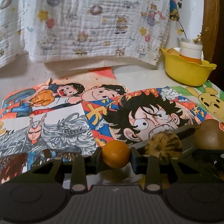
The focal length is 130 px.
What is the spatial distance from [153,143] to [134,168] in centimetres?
6.0

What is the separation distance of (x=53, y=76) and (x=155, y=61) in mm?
363

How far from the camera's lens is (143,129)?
0.749 feet

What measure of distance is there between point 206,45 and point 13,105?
715mm

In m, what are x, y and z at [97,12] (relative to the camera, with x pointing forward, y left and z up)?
(0.271, 0.043, 0.276)

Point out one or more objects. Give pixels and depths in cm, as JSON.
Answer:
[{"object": "small orange fruit", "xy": [115, 153], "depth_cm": 13.0}]

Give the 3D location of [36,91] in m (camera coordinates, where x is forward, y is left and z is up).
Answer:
(0.330, 0.225, 0.065)

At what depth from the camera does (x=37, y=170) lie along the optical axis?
0.233ft

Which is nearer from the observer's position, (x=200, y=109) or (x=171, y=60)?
(x=200, y=109)

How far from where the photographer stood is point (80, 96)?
318mm

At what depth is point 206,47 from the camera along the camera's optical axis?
373 millimetres

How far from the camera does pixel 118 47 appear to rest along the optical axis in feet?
1.177

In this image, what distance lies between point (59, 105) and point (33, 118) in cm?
7.0

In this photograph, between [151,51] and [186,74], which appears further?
[151,51]

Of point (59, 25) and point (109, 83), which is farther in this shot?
point (109, 83)

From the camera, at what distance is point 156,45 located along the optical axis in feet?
1.272

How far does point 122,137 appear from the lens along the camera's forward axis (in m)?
0.212

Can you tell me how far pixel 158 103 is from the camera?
29.0 cm
